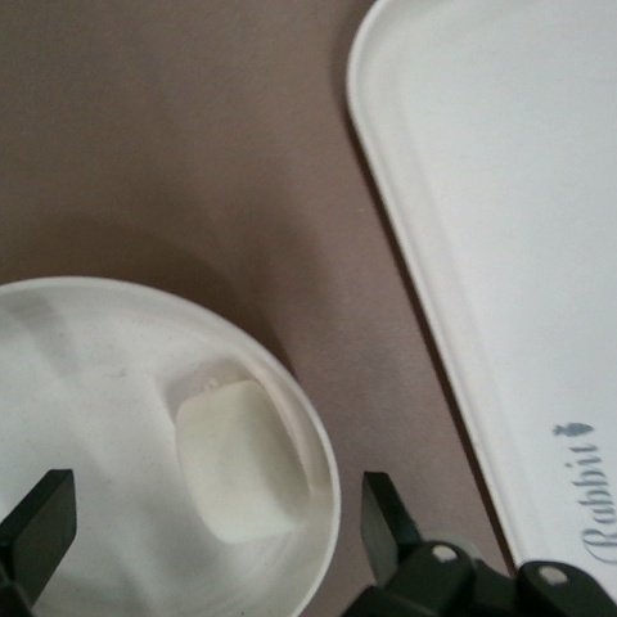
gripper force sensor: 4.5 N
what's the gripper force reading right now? 4.5 N
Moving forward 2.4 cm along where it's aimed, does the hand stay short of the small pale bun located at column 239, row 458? Yep.
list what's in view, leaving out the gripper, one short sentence There's a round white dish, a pale bun-like lump and a white tray on a brown surface.
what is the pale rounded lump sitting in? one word Dish
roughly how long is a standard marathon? A marathon is about 42.2 km long.
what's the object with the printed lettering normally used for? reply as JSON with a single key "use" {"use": "carrying or serving food and other items"}
